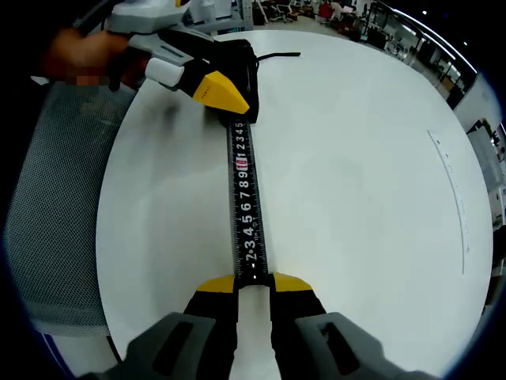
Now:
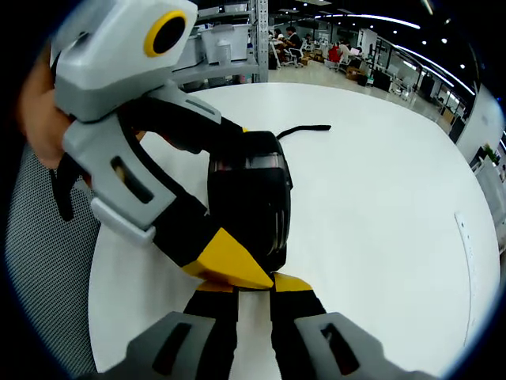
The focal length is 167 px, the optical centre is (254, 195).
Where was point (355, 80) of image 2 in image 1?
[347, 35]
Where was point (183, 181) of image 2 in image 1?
hidden
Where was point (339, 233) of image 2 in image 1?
[304, 106]
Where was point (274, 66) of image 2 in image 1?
[262, 22]
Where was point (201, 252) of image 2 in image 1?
[205, 75]
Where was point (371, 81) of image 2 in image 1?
[365, 38]
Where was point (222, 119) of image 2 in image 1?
[214, 40]
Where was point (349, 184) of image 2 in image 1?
[313, 83]
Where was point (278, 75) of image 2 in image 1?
[265, 28]
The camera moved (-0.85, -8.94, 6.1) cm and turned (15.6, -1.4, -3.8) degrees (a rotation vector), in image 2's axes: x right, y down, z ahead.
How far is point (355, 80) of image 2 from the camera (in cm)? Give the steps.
In image 1: (347, 35)
Lens distortion: too large to triangulate
Depth by eye ~ 272.2 cm
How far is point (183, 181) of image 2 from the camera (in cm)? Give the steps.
In image 1: hidden, so can't triangulate
Depth by eye ~ 18.5 cm
